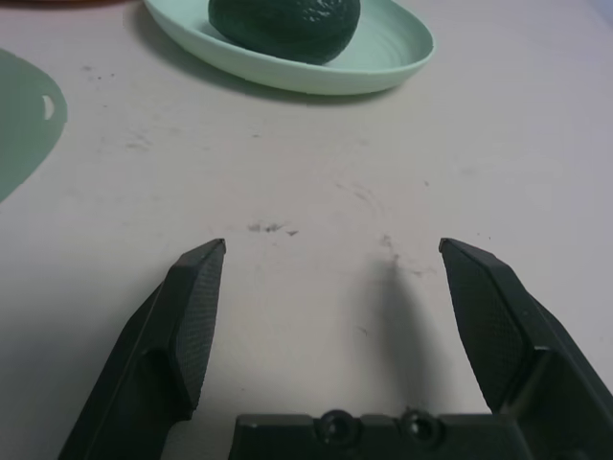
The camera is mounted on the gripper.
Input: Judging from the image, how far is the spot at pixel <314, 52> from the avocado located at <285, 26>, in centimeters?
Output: 2.0
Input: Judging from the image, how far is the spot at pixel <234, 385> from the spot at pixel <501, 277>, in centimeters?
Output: 7.9
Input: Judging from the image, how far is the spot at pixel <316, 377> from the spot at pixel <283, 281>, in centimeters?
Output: 3.4
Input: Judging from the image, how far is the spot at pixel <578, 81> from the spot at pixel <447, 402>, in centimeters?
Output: 33.7
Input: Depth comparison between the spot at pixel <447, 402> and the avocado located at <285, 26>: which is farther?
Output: avocado located at <285, 26>
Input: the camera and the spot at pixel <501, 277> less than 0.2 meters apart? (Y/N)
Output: Y
